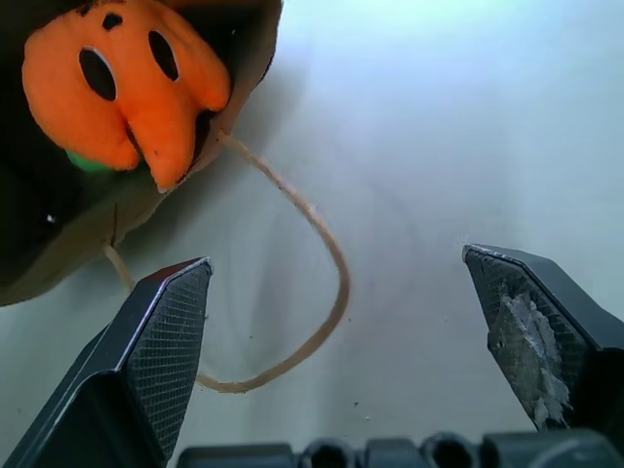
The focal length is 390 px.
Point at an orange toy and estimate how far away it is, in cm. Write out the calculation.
Location: (127, 83)
Opposite edges: (35, 31), (195, 124)
Apparent size = sqrt((195 - 35)^2 + (124 - 31)^2) = 185 px
True size: about 7.0 cm
Distance = focal length * true size / apparent size = 390 * 7.0 / 185 = 14.8 cm
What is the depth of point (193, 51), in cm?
15.9
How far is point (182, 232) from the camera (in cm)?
19.6
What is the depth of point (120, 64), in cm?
14.6
